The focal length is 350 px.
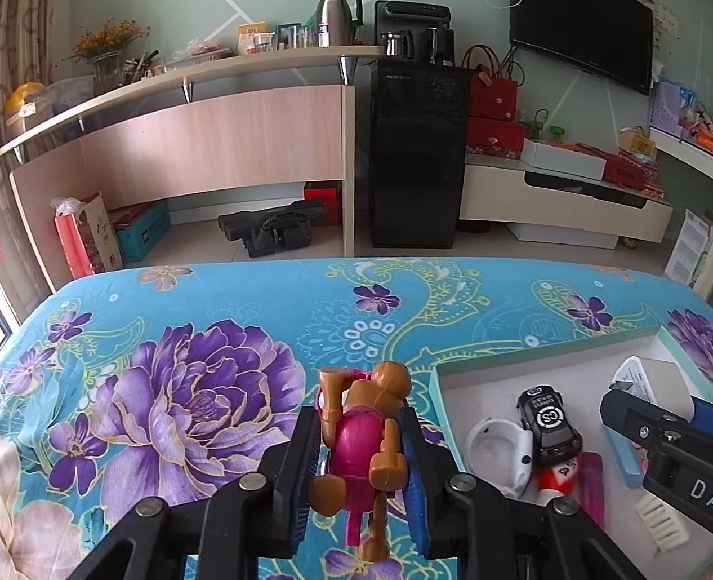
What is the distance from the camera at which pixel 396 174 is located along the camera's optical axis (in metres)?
1.186

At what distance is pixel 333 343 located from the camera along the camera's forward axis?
29.5cm

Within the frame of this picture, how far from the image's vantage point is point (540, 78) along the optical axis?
127.6 centimetres

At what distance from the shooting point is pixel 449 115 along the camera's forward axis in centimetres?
105.3

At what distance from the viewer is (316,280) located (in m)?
0.369

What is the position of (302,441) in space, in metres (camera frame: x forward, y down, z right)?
(0.087, 0.041, -0.015)

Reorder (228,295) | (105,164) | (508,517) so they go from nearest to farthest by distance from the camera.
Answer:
(508,517), (228,295), (105,164)

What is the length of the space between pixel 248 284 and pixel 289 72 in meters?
1.319

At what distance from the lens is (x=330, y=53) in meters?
0.708

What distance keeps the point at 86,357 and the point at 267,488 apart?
0.329 m

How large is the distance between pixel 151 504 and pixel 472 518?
0.235 ft

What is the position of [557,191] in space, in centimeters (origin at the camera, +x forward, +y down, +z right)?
(123.6, -43.0, 83.4)

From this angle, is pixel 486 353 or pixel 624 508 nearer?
pixel 624 508

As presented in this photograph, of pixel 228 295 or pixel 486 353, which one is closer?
pixel 486 353

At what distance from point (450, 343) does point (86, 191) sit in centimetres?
165.1

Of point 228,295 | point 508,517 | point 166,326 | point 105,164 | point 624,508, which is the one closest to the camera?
point 508,517

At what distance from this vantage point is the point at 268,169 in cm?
131.6

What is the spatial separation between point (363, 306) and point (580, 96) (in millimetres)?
1844

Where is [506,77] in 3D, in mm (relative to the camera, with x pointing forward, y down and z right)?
(1235, -969, 660)

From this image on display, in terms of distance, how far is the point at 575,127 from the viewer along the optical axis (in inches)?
55.25

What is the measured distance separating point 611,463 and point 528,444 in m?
0.095

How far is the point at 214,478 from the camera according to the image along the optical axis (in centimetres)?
19.2

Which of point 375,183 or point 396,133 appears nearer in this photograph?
point 396,133
